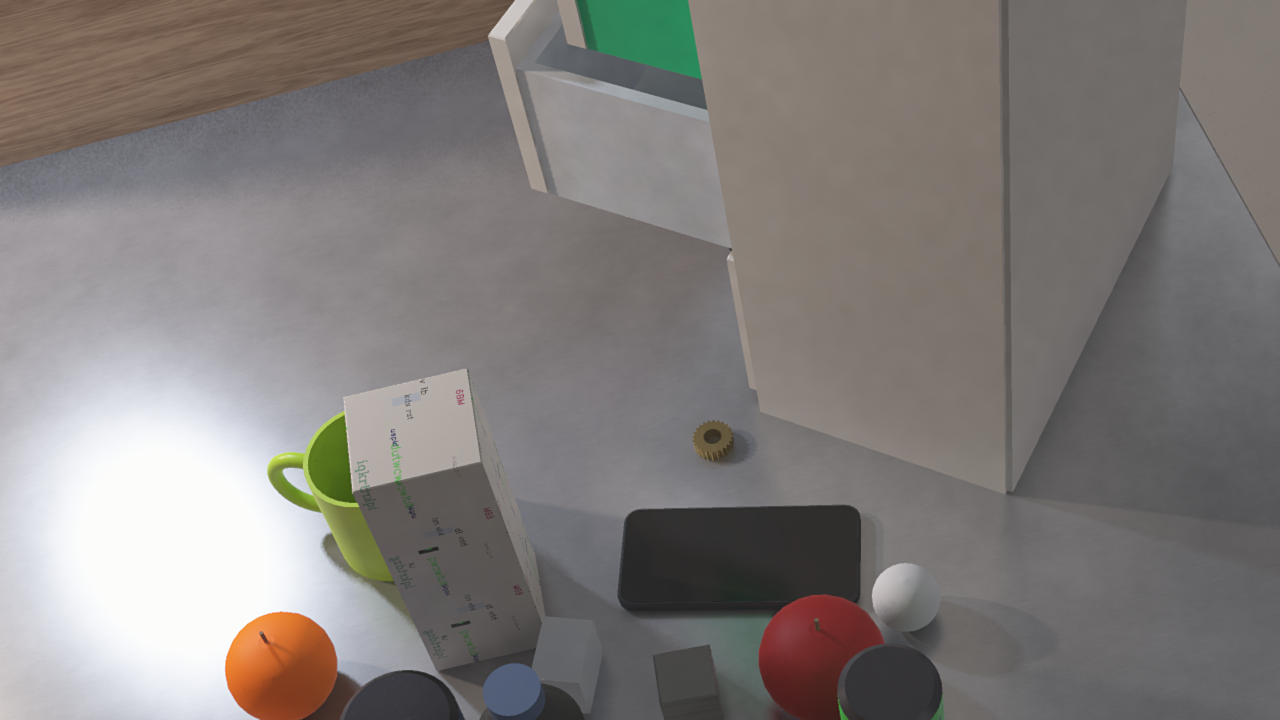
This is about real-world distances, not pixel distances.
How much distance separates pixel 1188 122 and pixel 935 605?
17.34 inches

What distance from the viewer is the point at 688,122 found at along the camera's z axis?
1.112 m

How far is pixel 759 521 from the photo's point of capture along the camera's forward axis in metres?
1.229

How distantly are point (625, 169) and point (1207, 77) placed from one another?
1628 millimetres

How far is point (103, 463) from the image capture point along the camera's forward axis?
1348 mm

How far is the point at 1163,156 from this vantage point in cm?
132.8

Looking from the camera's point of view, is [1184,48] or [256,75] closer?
[256,75]

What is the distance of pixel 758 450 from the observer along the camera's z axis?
1273 millimetres

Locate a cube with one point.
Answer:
(688,684)

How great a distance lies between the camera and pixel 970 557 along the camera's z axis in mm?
1201

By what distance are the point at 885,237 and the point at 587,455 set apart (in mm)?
295

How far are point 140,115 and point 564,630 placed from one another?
2.003 ft

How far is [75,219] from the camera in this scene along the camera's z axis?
149.8 centimetres

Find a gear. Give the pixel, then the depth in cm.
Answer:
[717,447], 126.8 cm

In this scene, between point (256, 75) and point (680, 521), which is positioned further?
point (256, 75)

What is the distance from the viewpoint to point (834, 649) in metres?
1.102

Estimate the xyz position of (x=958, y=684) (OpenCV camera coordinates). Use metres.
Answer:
(0.184, 0.188, 1.150)

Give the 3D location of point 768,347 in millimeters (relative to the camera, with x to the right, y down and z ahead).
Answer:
(79, -8, 1228)

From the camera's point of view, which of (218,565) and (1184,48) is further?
(1184,48)
